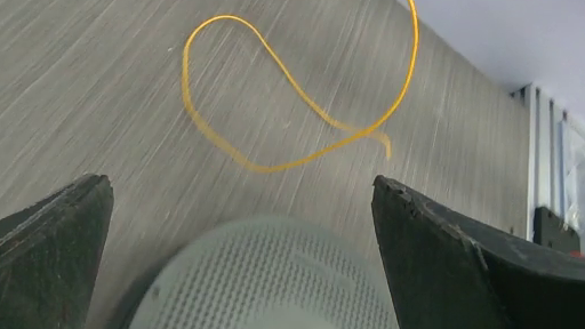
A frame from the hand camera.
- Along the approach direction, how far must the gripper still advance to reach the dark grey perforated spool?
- 1.9 cm
